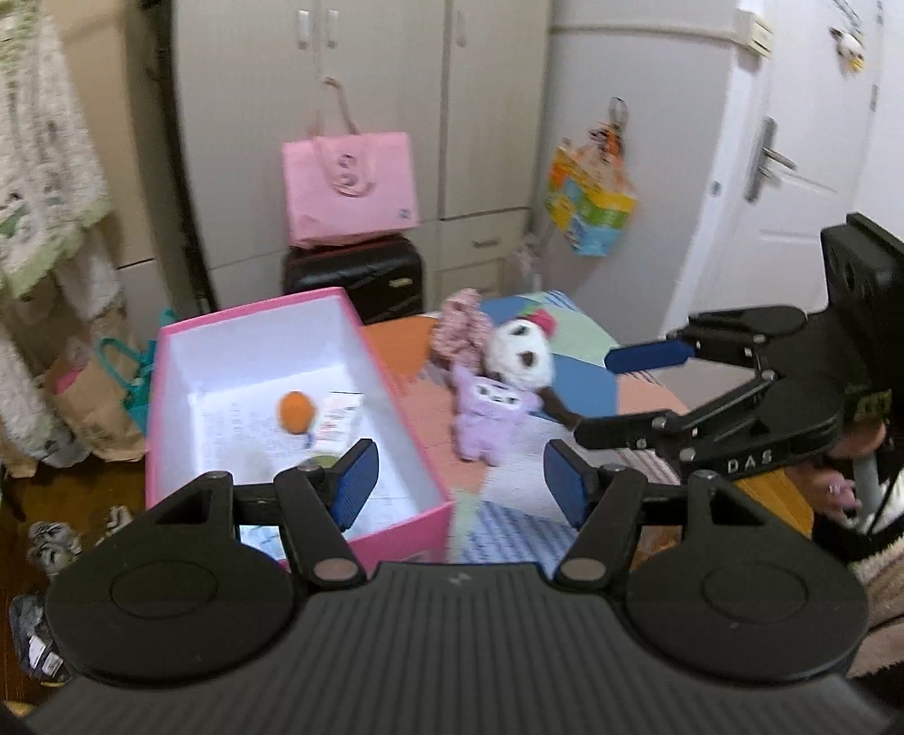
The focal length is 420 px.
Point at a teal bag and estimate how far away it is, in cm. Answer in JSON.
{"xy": [139, 413], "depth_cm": 79.4}
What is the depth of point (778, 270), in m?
1.01
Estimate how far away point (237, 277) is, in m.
1.04
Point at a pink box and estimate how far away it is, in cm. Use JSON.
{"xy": [395, 536], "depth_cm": 24.0}
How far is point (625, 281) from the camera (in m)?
1.07
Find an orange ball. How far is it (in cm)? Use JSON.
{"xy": [294, 411], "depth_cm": 40.1}
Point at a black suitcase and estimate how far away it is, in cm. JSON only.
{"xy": [355, 277], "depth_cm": 97.8}
